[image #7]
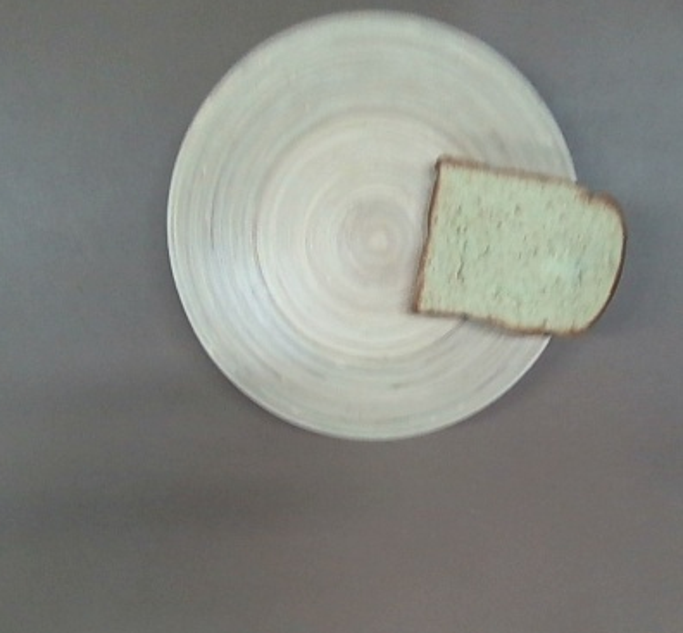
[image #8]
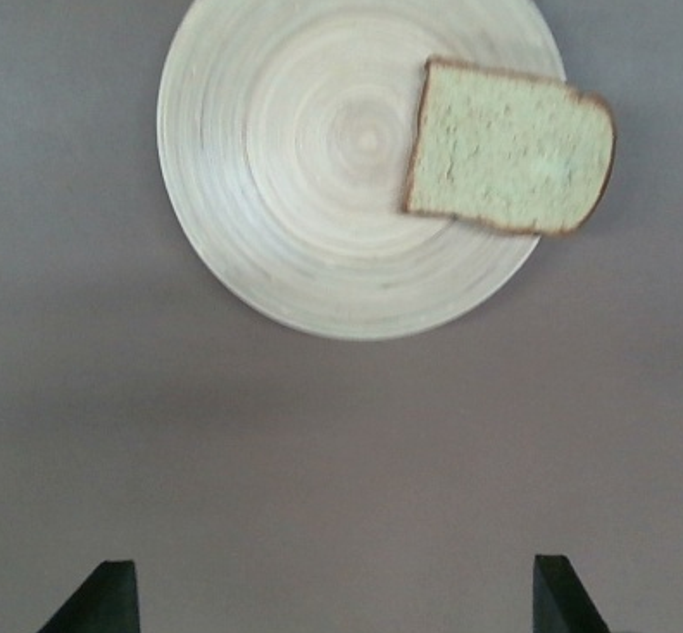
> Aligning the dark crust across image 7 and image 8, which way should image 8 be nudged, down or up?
down
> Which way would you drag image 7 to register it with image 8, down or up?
up
